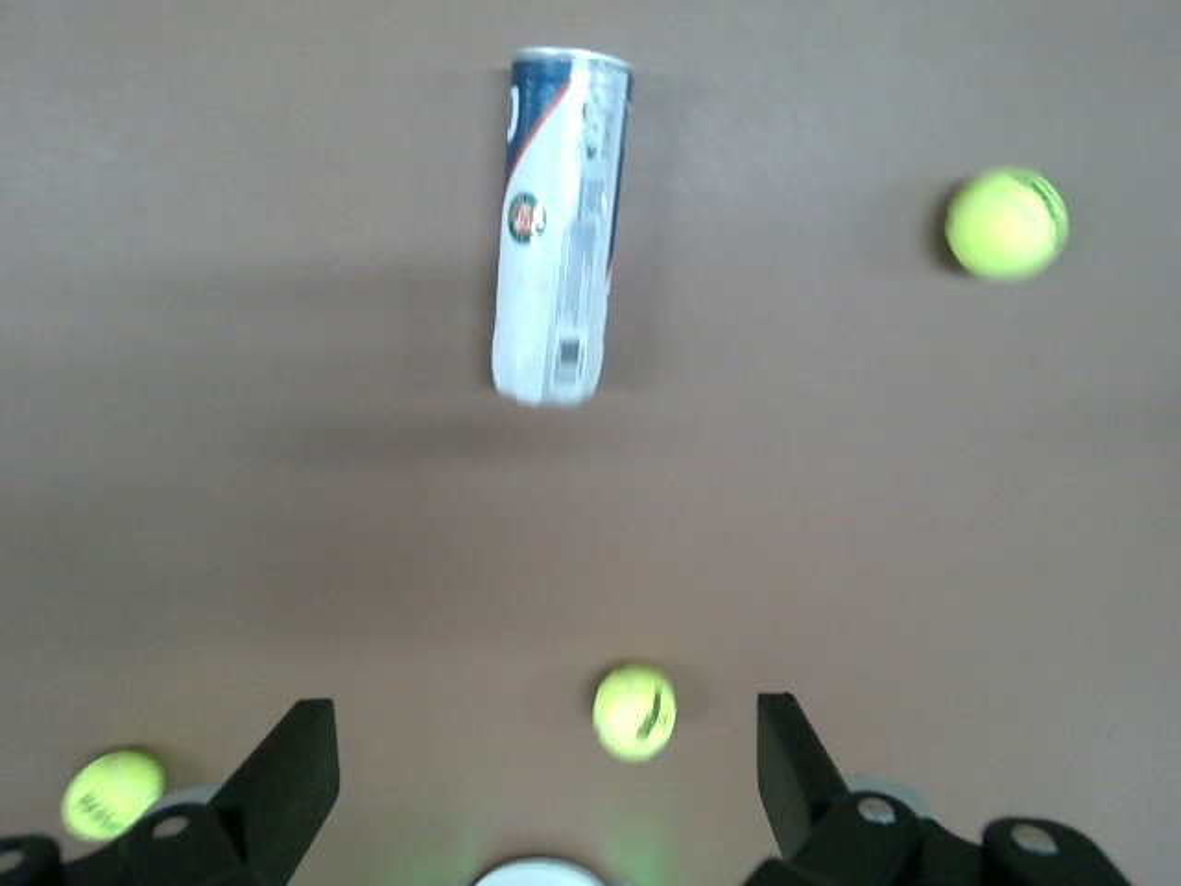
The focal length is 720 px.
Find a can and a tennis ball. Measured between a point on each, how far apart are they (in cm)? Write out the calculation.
Can: pixel (572, 93), depth ≈ 40.7 cm
Tennis ball: pixel (1006, 229), depth ≈ 44.7 cm
Offset in the image plane ≈ 28.0 cm
Depth offset = 44.7 - 40.7 = 4.0 cm
Straight-line distance = √(offset in the image plane² + depth offset²) = √(28.0² + 4.0²) = 28.3 cm
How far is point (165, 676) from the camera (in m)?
0.62
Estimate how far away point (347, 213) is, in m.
0.50
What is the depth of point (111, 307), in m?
0.52
